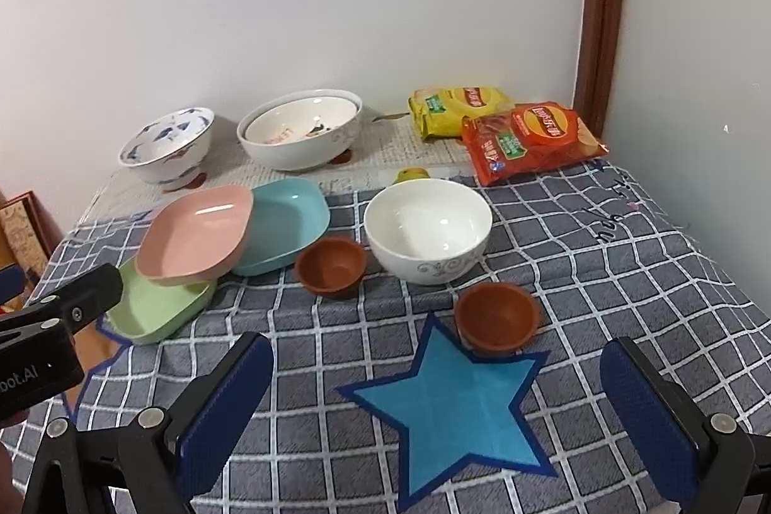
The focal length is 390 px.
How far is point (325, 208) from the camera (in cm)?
43.2
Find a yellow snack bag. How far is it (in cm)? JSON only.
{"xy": [436, 108], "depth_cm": 57.6}
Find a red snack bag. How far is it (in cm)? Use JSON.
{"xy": [542, 137], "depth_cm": 50.5}
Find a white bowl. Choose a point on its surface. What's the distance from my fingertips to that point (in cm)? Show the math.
Where the fingertips would meet: at (440, 333), depth ≈ 12.9 cm
White bowl: at (426, 227), depth ≈ 41.4 cm
Ahead = object depth − fingertip depth = 41.4 − 12.9 = 28.5 cm
Right of the fingertips ≈ -1.2 cm
Down from the fingertips ≈ -3.5 cm
Total distance = √(ahead² + right² + down²) = √(28.5² + (-1.2)² + (-3.5)²) = 28.7 cm
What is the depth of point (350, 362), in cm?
31.4
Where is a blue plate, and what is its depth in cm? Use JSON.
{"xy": [290, 216], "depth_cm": 46.0}
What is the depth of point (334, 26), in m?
0.568
